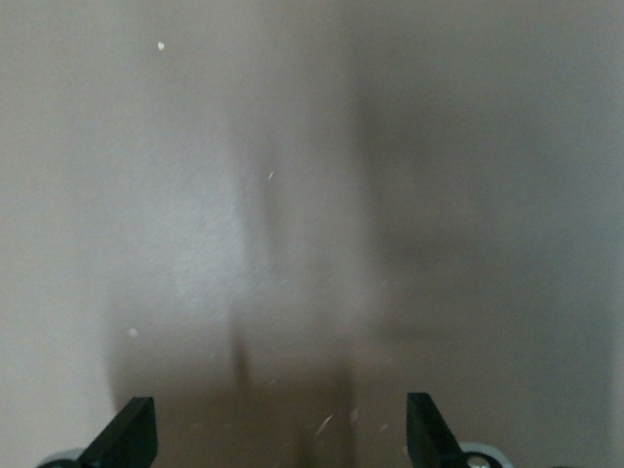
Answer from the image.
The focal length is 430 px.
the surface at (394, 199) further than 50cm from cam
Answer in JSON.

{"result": false}

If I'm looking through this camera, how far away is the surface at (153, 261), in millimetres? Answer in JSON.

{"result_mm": 286}

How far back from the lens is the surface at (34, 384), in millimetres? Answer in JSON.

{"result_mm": 295}

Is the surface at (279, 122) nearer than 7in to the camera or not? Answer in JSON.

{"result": false}

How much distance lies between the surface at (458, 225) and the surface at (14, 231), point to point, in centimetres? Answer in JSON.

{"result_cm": 29.6}

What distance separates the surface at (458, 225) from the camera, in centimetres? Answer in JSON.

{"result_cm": 29.0}

